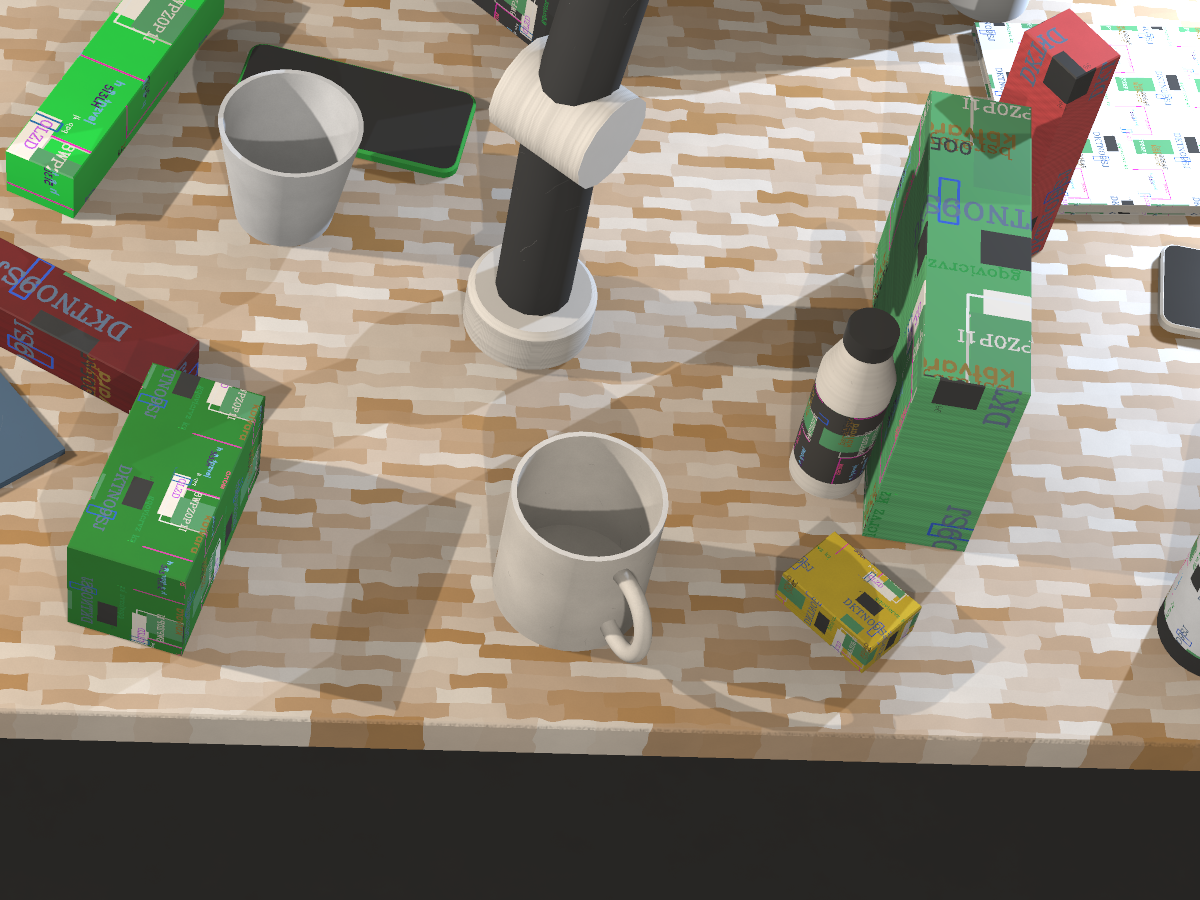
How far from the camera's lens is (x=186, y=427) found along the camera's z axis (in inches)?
63.48

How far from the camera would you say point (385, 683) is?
1.621 meters

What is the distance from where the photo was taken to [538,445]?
1620mm

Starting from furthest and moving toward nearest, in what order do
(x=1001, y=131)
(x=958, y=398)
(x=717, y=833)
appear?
(x=717, y=833), (x=1001, y=131), (x=958, y=398)

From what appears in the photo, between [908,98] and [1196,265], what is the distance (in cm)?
22.0

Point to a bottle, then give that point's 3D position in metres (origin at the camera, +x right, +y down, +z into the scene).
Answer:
(846, 406), at (0.140, -0.025, 1.669)

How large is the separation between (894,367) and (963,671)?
0.583 feet

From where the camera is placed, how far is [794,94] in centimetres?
193.2

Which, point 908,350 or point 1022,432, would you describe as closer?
point 908,350

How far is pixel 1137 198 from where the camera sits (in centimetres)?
190.7

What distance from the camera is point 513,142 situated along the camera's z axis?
6.142ft

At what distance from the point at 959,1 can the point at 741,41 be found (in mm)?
158

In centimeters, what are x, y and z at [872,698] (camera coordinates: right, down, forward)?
(15.3, 14.0, 166.1)

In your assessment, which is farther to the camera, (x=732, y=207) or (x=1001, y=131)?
(x=732, y=207)

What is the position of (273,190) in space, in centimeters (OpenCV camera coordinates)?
(-19.3, -15.3, 173.9)

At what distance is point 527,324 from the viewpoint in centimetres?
174.0

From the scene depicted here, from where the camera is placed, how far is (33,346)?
1701mm

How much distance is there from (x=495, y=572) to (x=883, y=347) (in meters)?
0.251
